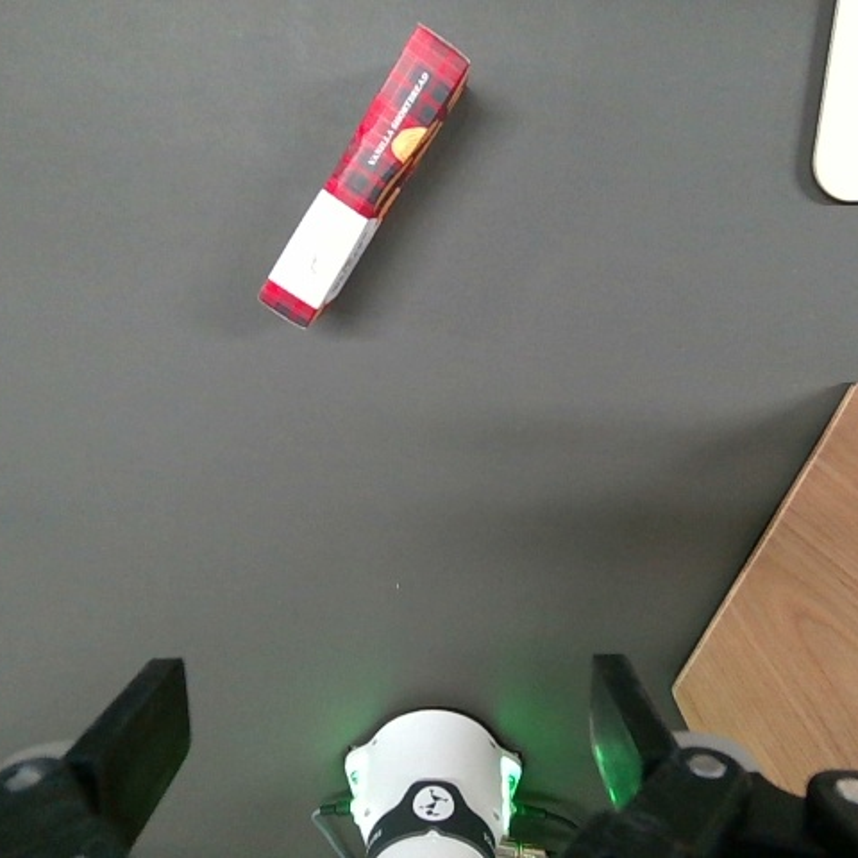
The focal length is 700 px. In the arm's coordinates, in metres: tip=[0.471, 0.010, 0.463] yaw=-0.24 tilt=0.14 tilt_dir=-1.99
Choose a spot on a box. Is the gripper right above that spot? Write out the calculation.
Box: at (424, 84)
Where the gripper would land: (430, 342)
Error right in the picture ≈ 0.001 m
Error up in the picture ≈ 0.186 m
Picture right, in the arm's axes = (cos(yaw), sin(yaw)) = (cos(-0.24), sin(-0.24)) = (0.971, -0.238)
Picture up, in the arm's axes = (-sin(yaw), cos(yaw)) = (0.238, 0.971)
Move = error right × picture right + error up × picture up = 0.001 × (0.971, -0.238) + 0.186 × (0.238, 0.971) = (0.045, 0.180) m
Target = tip + move = (0.471, 0.010) + (0.045, 0.180) = (0.516, 0.190) m
Length of the move = √(0.045² + 0.180²) = 0.186 m
Lined up (within 0.02 m)? 0.186 ≥ 0.02, so no
